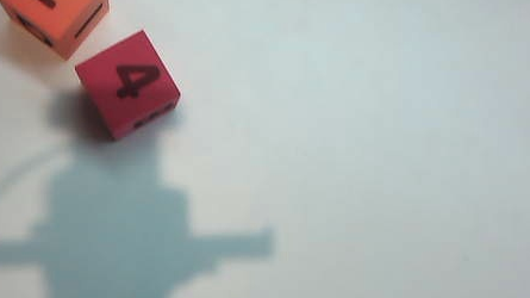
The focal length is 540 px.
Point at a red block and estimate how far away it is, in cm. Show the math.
Location: (130, 86)
Opposite edges: (95, 104), (163, 65)
Span in the image = √((163 − 95)² + (104 − 65)²) = 78 px
Actual span ≈ 5.0 cm
Distance = focal length × actual span ÷ span in the image = 540 × 5.0 ÷ 78 = 34.6 cm
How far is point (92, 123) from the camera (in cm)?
39.0
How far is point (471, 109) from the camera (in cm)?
43.1
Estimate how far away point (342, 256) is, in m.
0.40
